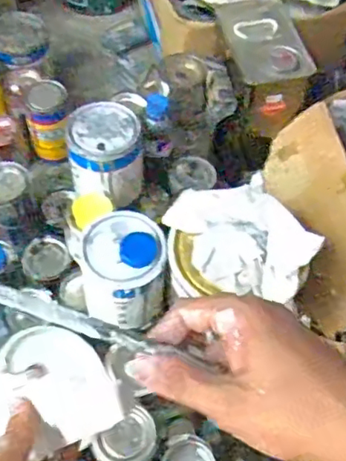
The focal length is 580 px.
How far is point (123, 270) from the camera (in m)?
0.674
